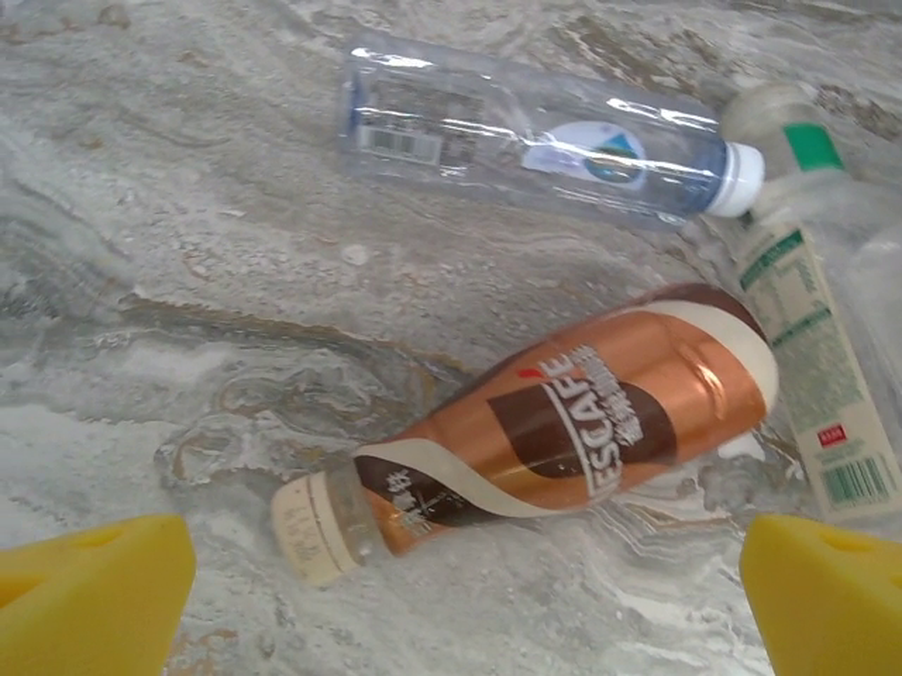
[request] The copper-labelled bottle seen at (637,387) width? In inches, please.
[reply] about 1.9 inches
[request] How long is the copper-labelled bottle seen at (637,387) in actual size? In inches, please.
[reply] about 6.3 inches
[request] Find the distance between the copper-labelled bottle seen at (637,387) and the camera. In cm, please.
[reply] about 16.6 centimeters
